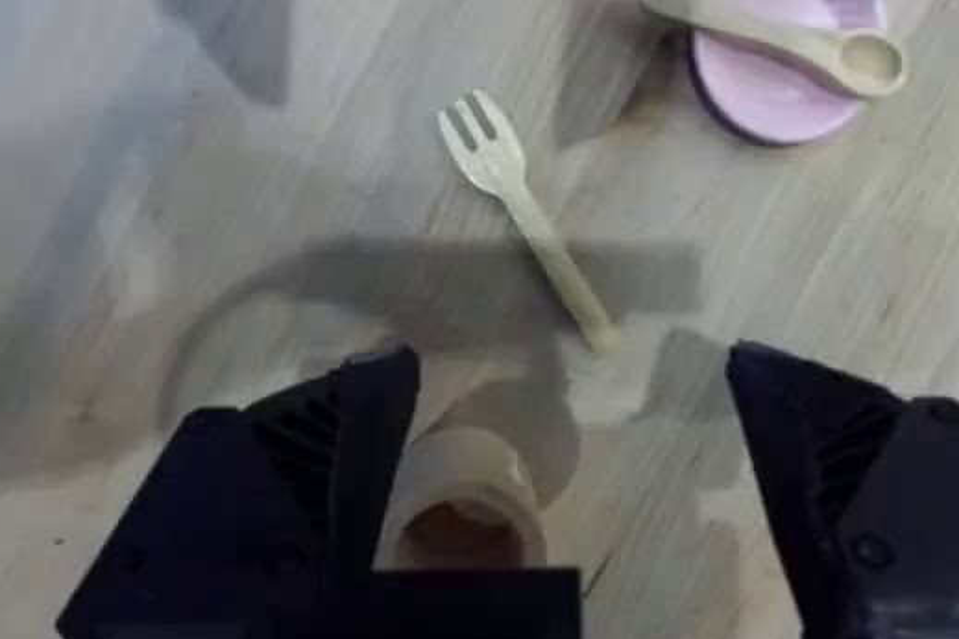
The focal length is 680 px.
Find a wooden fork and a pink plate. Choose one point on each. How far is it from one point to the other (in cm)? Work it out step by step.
Wooden fork: pixel (490, 163), depth ≈ 26.0 cm
Pink plate: pixel (769, 100), depth ≈ 26.4 cm
Gap in the image plane ≈ 11.1 cm
Depth gap = 26.4 - 26.0 = 0.4 cm
Distance = √(gap in the image plane² + depth gap²) = √(11.1² + 0.4²) = 11.1 cm
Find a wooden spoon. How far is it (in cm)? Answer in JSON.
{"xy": [854, 56], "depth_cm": 25.9}
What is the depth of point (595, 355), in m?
0.28
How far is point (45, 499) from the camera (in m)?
0.26
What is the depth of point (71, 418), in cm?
25.3
